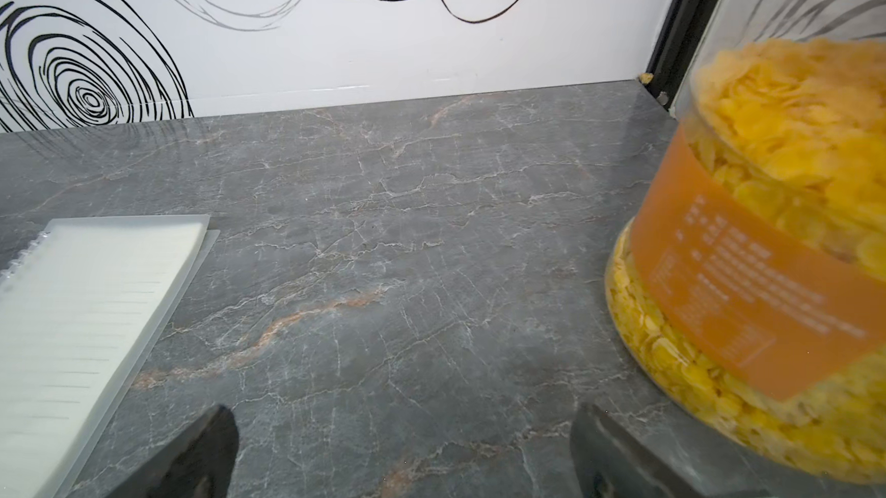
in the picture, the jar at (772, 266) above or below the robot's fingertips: above
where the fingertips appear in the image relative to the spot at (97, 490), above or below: above
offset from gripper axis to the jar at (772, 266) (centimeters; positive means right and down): [11.5, -2.9]
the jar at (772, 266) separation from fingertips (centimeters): 12.3
